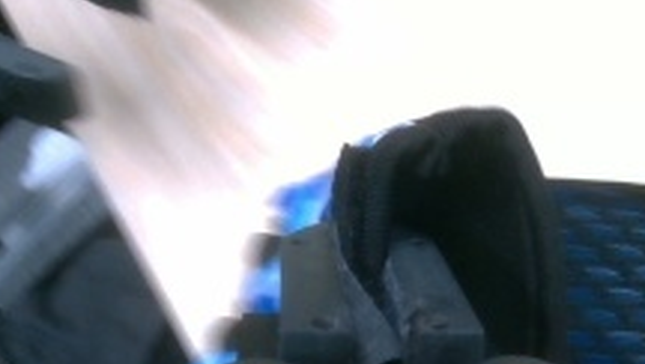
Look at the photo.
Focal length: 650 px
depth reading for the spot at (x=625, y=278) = 0.13 m
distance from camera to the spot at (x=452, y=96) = 0.20 m
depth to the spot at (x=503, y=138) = 0.09 m
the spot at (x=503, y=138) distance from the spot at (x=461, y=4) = 0.13 m
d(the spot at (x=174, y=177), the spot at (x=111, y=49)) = 0.10 m
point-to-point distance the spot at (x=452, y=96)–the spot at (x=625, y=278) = 0.08 m
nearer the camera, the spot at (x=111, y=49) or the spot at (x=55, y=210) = the spot at (x=111, y=49)
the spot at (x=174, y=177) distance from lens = 0.24 m
